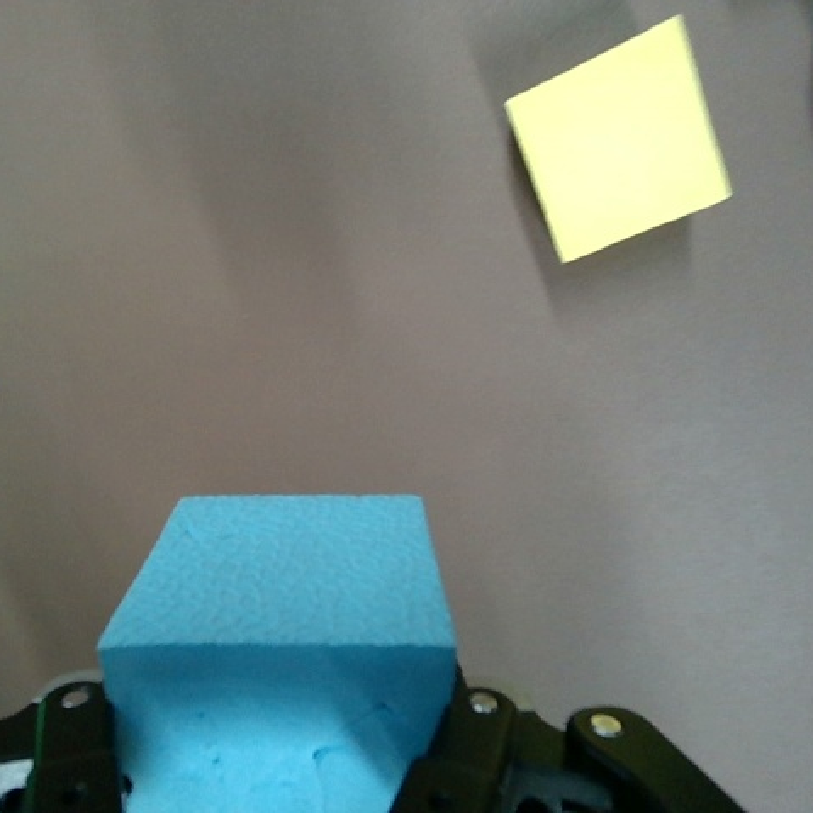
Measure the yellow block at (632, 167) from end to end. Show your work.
Real size ≈ 6.2 cm
Endpoints: (591, 60), (655, 226)
Apparent size = √((655 - 591)² + (226 - 60)²) = 178 px
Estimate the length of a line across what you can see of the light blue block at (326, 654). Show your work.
Real size ≈ 5.8 cm
Endpoints: (100, 654), (454, 654)
Apparent size = 454 - 100 = 354 px
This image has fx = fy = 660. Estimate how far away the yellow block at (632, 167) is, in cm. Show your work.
Depth = focal length · real size / apparent size = 660 · 6.2 / 178 = 23.0 cm
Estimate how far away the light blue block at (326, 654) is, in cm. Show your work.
Depth = focal length · real size / apparent size = 660 · 5.8 / 354 = 10.8 cm
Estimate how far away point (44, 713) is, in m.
0.110
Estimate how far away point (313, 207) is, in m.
0.330
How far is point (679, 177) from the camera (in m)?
0.231
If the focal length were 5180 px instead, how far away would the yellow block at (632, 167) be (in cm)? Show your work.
Depth = focal length · real size / apparent size = 5180 · 6.2 / 178 = 180.4 cm
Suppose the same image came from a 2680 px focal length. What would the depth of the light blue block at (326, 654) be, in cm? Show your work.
Depth = focal length · real size / apparent size = 2680 · 5.8 / 354 = 43.9 cm
